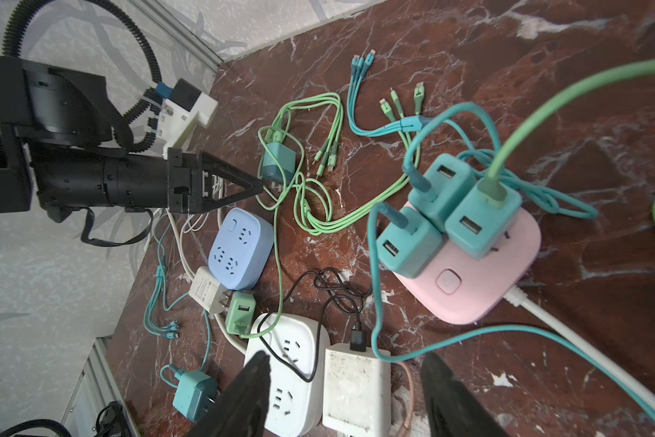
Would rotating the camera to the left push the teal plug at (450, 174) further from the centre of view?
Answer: Yes.
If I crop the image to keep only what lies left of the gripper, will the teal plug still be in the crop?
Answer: No.
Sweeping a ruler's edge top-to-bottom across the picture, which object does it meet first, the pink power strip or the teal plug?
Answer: The teal plug.
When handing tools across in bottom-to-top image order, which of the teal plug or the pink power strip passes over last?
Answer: The teal plug.
